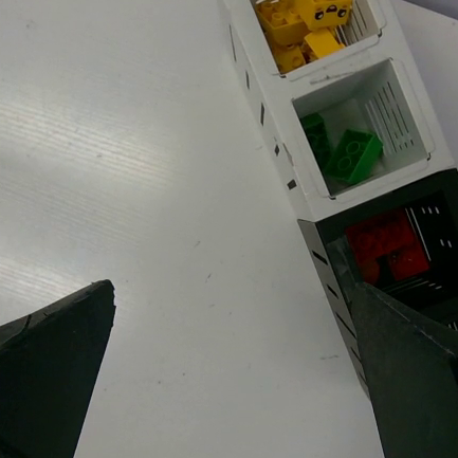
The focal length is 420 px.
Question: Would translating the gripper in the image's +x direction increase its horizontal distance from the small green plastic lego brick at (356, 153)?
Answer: No

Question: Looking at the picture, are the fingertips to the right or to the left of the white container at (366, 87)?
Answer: left

